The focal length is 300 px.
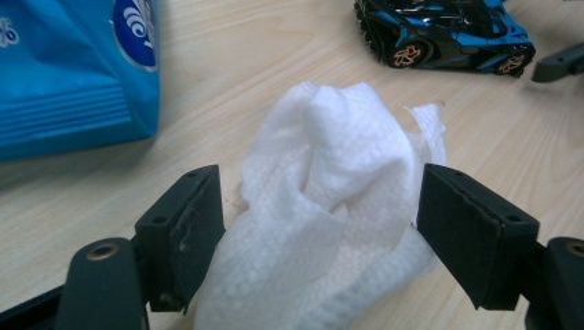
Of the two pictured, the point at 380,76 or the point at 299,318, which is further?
the point at 380,76

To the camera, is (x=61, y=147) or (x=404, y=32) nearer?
(x=61, y=147)

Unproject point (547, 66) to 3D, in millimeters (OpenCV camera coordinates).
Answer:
(172, -67, 200)

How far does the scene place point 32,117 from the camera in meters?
0.090

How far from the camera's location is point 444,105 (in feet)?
0.623

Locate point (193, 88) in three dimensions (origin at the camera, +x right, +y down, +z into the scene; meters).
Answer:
(-0.049, -0.038, 0.148)

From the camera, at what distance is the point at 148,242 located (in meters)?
0.062

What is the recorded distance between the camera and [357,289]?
3.71 inches

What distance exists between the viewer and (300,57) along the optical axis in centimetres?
17.8

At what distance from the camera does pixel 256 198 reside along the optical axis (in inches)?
4.02

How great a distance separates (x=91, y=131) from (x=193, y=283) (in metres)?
0.065

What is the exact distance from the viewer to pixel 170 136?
0.133 metres

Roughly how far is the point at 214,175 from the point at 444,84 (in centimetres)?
17.8

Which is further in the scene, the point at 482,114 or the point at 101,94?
the point at 482,114

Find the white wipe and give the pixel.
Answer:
(331, 200)

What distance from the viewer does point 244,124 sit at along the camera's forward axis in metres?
0.146

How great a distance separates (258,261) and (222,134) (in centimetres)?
7.3

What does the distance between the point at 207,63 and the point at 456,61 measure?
0.527 feet
